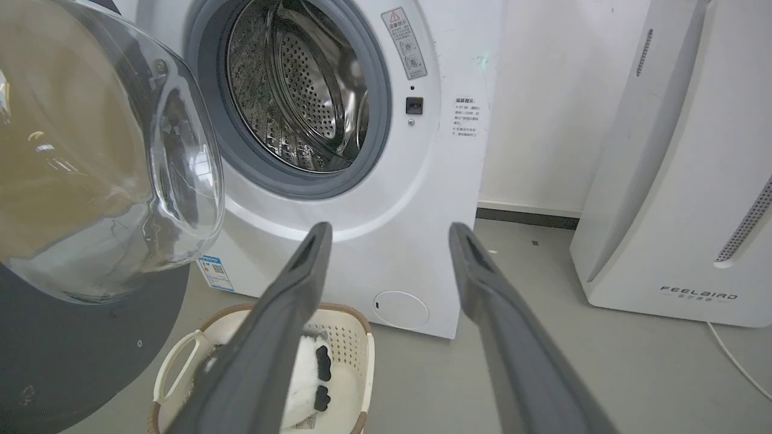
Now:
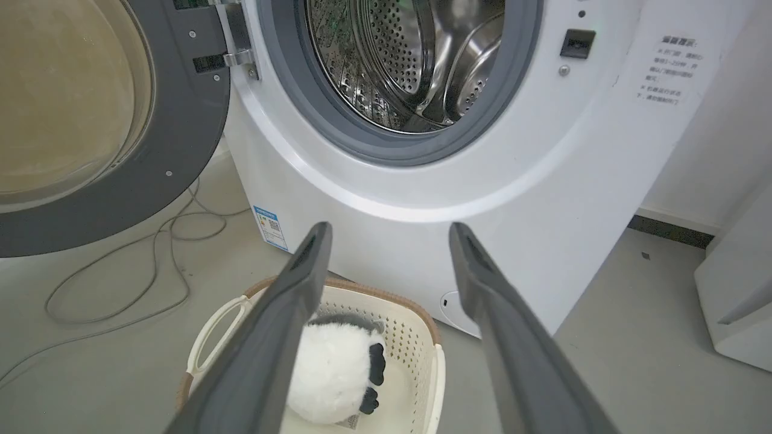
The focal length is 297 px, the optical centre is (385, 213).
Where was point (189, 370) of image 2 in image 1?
[156, 399]
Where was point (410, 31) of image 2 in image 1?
[321, 89]
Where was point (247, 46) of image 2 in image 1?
[180, 118]
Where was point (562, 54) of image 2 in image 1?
[407, 112]
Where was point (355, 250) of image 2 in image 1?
hidden
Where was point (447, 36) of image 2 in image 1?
[351, 92]
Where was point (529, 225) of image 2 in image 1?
[417, 228]
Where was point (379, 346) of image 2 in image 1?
[323, 348]
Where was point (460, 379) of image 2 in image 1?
[399, 367]
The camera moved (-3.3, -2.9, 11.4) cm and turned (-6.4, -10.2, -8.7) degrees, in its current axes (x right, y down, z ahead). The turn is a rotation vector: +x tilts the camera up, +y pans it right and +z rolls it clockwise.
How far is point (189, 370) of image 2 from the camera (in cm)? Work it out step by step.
Match in image 1: (156, 399)
Lens distortion: too large to triangulate
Estimated depth ≈ 35.1 cm
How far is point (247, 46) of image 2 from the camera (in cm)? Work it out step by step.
Match in image 1: (180, 118)
Lens distortion: small
With the camera's turn undone = (180, 118) rotated by (6.4, 10.2, 8.7) degrees = (260, 66)
Parallax in y = 66 - 46 = 20 px
Pixels from centre = 66 - 213 = -147 px
Depth = (focal length × move down - pixels from centre × move ahead) / parallax = (297 × (-2.9) - (-147) × 11.4) / 20 = (-861.3 - (-1675.8)) / 20 = 814.5 / 20 = 40.7 cm
